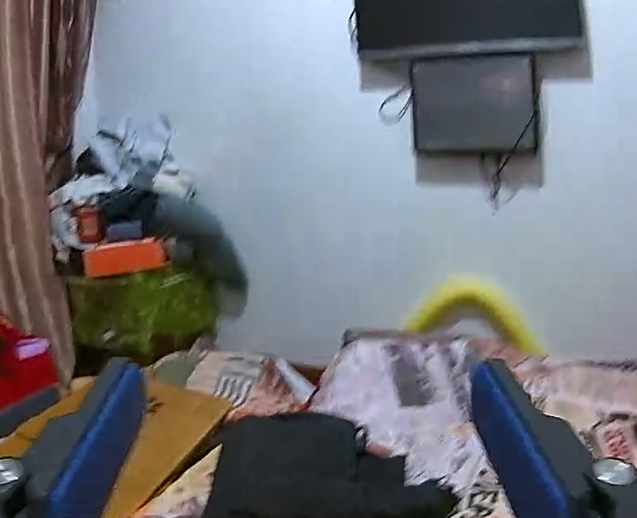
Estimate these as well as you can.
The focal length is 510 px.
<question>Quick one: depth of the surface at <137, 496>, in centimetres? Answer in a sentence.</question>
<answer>The z-distance from the camera to the surface at <137, 496> is 72.6 centimetres.</answer>
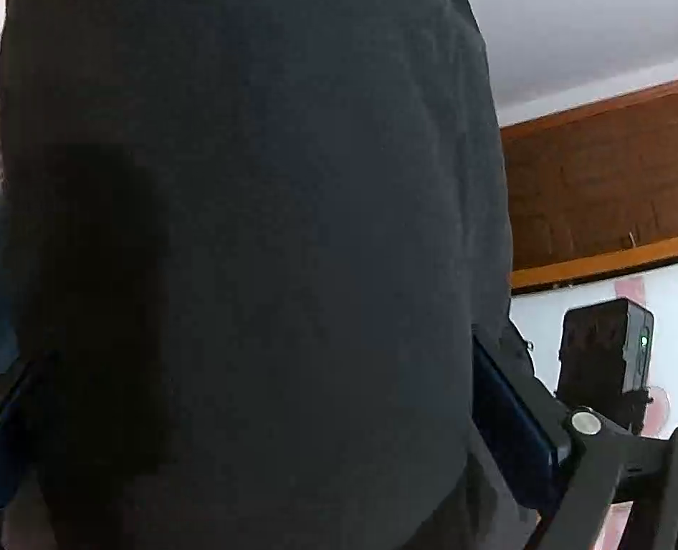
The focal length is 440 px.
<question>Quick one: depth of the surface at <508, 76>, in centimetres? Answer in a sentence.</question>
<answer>The z-distance from the camera to the surface at <508, 76> is 184.5 centimetres.</answer>
